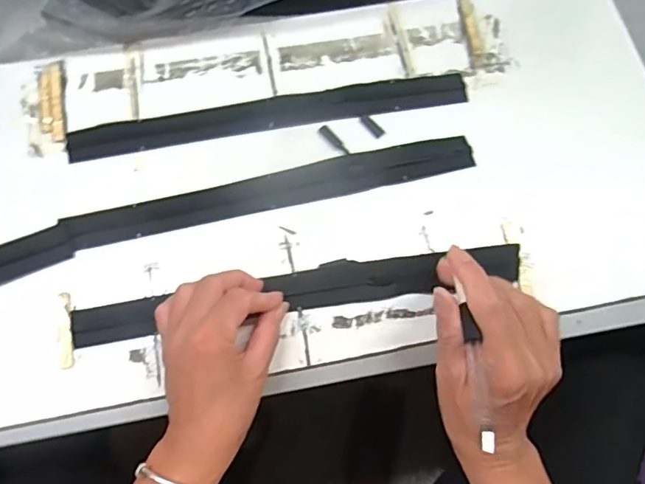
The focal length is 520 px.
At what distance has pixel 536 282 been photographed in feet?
1.432

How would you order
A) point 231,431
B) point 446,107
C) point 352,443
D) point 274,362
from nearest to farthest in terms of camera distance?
point 231,431 → point 274,362 → point 446,107 → point 352,443

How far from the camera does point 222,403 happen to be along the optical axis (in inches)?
13.31

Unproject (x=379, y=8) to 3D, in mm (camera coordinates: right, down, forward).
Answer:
(54, -222, 501)

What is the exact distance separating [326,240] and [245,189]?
0.080 m

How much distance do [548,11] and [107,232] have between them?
1.491 ft

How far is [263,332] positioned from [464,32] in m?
0.337

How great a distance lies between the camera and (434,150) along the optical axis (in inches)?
18.16

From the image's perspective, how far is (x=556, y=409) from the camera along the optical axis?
1.742ft

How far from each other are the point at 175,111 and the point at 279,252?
0.160 meters

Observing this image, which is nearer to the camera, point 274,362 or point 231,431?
point 231,431

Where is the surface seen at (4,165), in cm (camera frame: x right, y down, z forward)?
(-26.9, -6.5, 42.0)

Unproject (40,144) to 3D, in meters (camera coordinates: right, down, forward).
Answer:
(-0.243, -0.083, 0.430)

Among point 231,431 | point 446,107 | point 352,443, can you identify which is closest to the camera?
point 231,431

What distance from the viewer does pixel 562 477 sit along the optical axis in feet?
1.686

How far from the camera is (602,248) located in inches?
17.65

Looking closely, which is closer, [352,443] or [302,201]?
[302,201]

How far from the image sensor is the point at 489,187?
0.459m

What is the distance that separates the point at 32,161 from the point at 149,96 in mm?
115

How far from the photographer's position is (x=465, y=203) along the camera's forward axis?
1.486ft

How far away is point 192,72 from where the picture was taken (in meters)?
0.467

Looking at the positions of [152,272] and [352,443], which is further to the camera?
[352,443]

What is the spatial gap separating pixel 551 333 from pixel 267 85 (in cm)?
30.6
